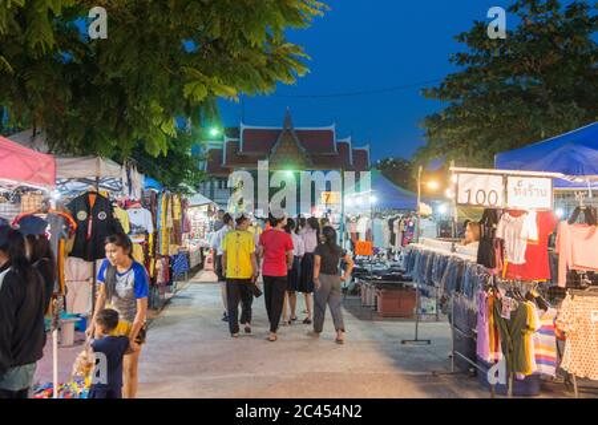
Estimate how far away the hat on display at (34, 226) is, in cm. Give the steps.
Edges: (17, 225), (47, 225)
Real span ≈ 26.5 cm
Span in pixels = 47 - 17 = 30 px
Focal length ≈ 610 px
Distance = focal length * real span / span in pixels = 610 * 26.5 / 30 = 538.8 cm
